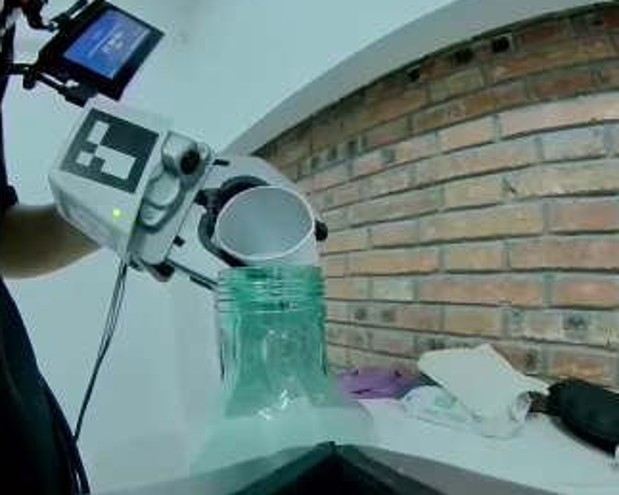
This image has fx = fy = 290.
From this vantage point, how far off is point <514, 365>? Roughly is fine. 393 millimetres.
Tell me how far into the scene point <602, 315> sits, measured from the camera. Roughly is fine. 303 millimetres.
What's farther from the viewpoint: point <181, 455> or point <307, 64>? Point <307, 64>.
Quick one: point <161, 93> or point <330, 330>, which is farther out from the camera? Point <161, 93>.
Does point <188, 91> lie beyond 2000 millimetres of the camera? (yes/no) No.
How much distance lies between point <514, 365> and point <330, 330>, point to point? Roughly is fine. 456 millimetres.
